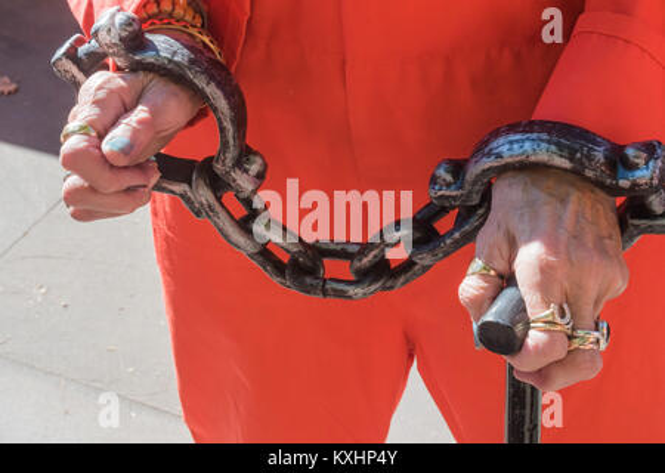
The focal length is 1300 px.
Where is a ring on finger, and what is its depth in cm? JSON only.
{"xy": [590, 337], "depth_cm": 94.8}
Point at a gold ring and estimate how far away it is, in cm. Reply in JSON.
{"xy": [553, 320], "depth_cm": 94.2}
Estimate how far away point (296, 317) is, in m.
1.38
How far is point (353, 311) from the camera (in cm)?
136.5
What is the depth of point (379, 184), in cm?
125.2
